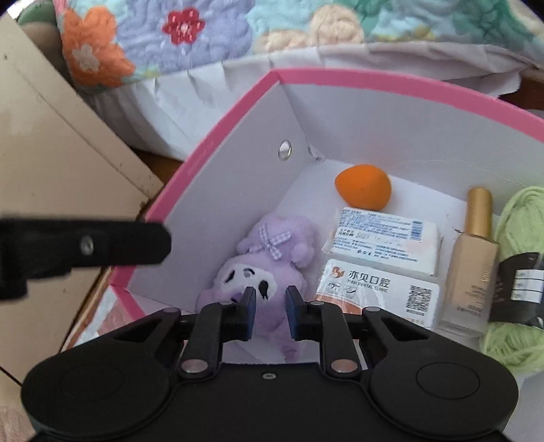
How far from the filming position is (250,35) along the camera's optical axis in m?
0.187

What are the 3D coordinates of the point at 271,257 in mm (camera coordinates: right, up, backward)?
(2, -15, -185)

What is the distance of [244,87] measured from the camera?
0.234 m

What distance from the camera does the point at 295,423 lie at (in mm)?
40

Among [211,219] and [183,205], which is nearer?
[183,205]

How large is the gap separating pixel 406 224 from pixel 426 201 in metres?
0.046

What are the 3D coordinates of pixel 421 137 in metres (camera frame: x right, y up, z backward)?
(0.110, 0.072, -0.149)

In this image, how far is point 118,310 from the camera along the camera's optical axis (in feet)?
0.892

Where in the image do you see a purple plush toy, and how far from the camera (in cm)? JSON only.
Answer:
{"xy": [258, 269], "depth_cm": 18.1}

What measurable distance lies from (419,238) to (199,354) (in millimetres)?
162

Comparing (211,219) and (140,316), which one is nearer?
(140,316)

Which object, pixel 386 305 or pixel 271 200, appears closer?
pixel 386 305

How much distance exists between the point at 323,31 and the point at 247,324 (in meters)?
0.231

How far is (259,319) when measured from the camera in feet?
0.540

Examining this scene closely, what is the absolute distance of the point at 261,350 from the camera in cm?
18.9

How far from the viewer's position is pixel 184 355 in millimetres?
61

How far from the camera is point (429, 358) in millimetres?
53

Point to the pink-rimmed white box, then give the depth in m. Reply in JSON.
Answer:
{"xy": [391, 119], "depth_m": 0.153}

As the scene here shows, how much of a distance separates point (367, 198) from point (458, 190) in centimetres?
8.5
